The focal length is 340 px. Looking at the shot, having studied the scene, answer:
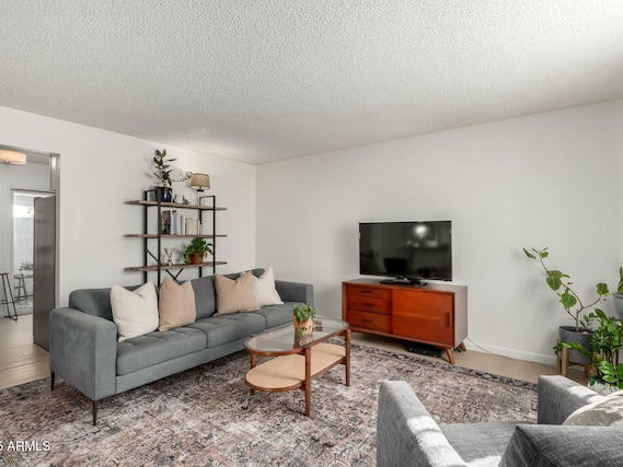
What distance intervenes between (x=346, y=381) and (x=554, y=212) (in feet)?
8.44

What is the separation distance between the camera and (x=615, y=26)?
1914 mm

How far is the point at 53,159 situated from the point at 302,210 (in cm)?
302

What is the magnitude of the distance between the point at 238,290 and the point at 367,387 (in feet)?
5.69

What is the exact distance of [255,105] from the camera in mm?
3192

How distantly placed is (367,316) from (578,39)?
3.04m

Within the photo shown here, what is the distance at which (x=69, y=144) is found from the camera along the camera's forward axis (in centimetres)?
373

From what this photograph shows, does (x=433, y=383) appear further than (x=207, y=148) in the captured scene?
No

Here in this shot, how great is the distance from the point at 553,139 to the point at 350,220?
7.94 feet

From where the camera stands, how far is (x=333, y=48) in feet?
7.24

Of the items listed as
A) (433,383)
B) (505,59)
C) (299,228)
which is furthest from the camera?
(299,228)

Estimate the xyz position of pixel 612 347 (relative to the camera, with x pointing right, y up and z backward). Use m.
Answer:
(2.36, -0.89, -2.60)

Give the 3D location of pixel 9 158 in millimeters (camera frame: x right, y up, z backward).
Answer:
(-3303, 828, -3879)

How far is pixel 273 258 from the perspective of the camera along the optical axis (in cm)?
554

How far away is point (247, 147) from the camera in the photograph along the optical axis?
4.67 metres

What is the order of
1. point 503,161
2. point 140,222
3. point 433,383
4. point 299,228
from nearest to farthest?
point 433,383, point 503,161, point 140,222, point 299,228

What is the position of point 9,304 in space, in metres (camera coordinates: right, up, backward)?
(-4.83, -1.14, -5.67)

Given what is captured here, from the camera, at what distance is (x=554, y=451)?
0.67 m

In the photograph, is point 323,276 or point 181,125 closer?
point 181,125

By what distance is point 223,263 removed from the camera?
4.98 m

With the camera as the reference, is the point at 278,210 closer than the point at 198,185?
No

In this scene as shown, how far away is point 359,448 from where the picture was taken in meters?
2.02

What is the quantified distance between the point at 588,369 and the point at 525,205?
159 cm
